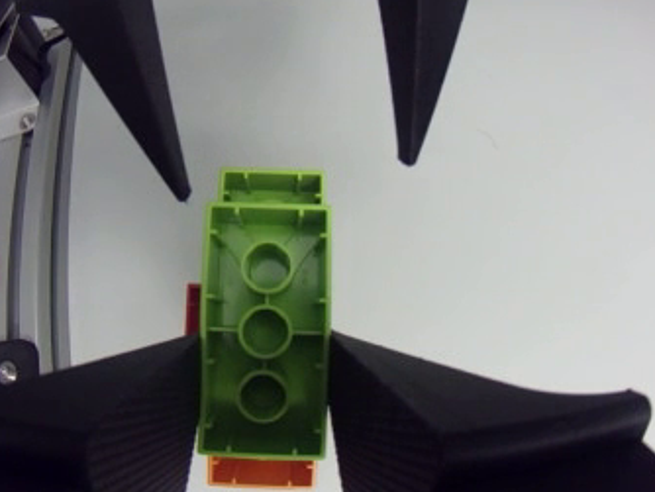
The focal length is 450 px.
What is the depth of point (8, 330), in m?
0.233
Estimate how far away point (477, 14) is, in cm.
35.2
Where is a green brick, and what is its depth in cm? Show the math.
Pixel: (263, 271)
Edge pixels: (203, 313), (328, 315)
Size in the image = sqrt((328 - 203)**2 + (315 - 313)**2) = 125 px
True size ~ 3.3 cm
Depth = focal length * true size / size in the image = 450 * 3.3 / 125 = 11.9 cm
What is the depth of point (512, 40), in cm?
33.7
